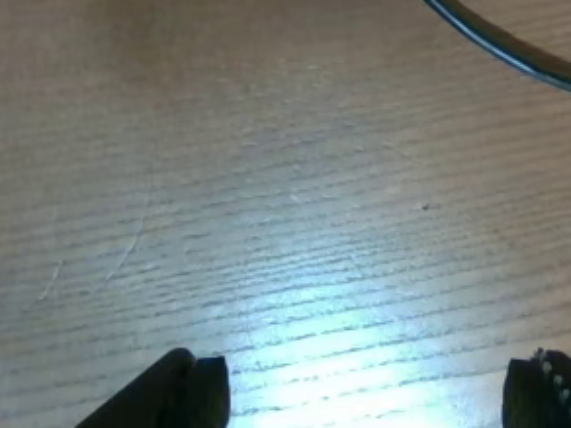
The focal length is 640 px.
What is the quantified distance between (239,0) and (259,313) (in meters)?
0.10

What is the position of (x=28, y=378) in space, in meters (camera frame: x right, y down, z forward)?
(-0.082, 0.052, 0.221)

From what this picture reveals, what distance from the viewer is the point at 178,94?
20.5 centimetres

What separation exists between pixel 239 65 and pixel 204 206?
47 mm

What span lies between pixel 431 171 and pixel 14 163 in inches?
5.26

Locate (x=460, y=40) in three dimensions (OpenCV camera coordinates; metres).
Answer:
(0.060, -0.059, 0.208)

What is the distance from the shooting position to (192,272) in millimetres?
218

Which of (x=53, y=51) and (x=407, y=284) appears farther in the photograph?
(x=407, y=284)

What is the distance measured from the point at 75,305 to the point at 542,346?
16.8cm

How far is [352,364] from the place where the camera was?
0.758ft

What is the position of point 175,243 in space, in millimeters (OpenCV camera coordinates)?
(-35, 9, 216)

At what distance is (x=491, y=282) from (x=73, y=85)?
0.16 meters

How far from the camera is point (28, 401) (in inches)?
8.79

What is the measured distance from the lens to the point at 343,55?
0.675ft

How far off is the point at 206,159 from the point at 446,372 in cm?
11.8

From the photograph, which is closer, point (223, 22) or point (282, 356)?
point (223, 22)

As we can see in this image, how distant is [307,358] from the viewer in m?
0.23

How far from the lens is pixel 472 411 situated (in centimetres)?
24.0

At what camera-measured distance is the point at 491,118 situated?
0.705ft

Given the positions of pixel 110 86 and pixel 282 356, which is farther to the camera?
pixel 282 356

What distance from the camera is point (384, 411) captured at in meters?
0.24
